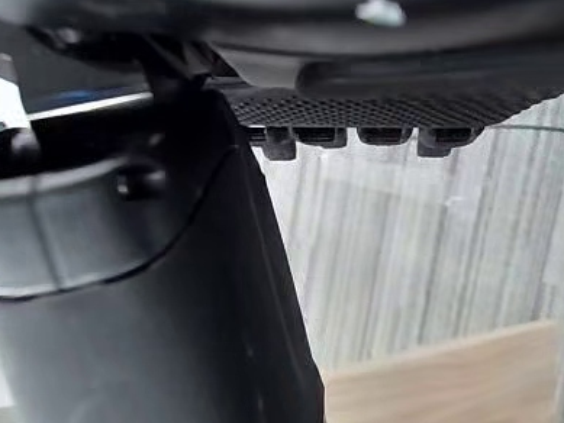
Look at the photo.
[request] From the camera, how far is the spot at pixel (354, 219)?
[reply] The spot at pixel (354, 219) sits about 989 mm away.
[request] Give me the depth of the spot at pixel (350, 178).
[reply] Estimated at 1000 mm.
[request] What is the depth value of the spot at pixel (429, 103)?
[reply] Its depth is about 73 mm.
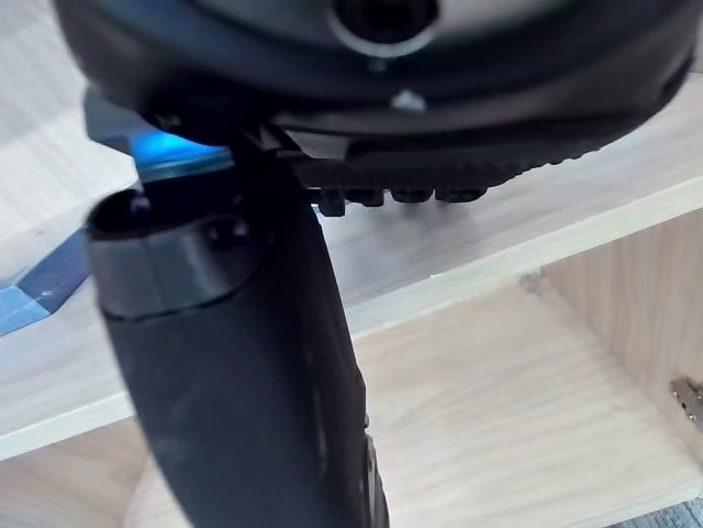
[request] From the camera, how far is the spot at pixel (470, 349)?
[reply] The spot at pixel (470, 349) sits about 469 mm away.
[request] Give me the depth of the spot at pixel (194, 452).
[reply] Estimated at 50 mm.
[request] What is the depth value of the spot at pixel (51, 184)?
[reply] Its depth is about 406 mm.
